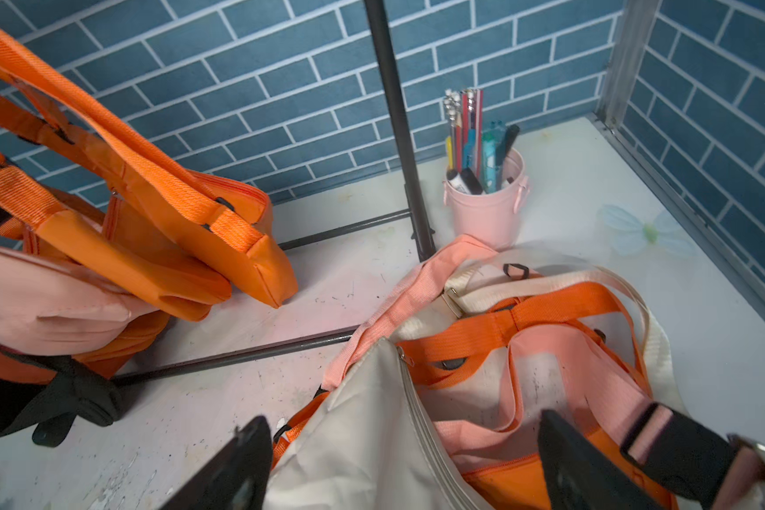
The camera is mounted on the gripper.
### How far are you from the cream bag at (358, 438)? Measure from the fingertips.
about 13.6 centimeters

